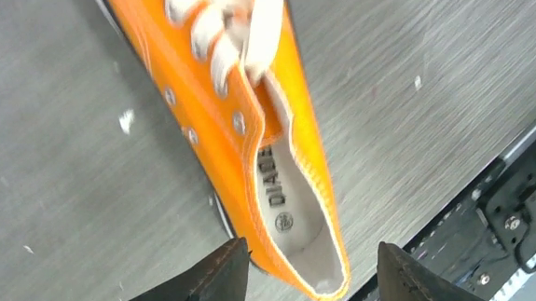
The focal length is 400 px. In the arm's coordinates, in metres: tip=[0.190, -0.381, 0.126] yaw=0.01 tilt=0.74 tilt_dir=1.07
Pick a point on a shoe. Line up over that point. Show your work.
Shoe: at (203, 25)
Spot straight below the gripper: (269, 213)
Offset right in the picture ≈ -0.027 m
Offset up in the picture ≈ 0.081 m
Picture right, in the arm's axes = (cos(yaw), sin(yaw)) = (cos(0.01), sin(0.01)) = (1.000, 0.010)
Picture up, in the arm's axes = (-sin(yaw), cos(yaw)) = (-0.010, 1.000)
Move = offset right × picture right + offset up × picture up = -0.027 × (1.000, 0.010) + 0.081 × (-0.010, 1.000) = (-0.028, 0.081) m
Target = tip + move = (0.190, -0.381) + (-0.028, 0.081) = (0.162, -0.300) m
Distance to move = √((-0.028)² + 0.081²) = 0.086 m
Lined up to begin with (within 0.02 m)? 0.086 ≥ 0.02, so no
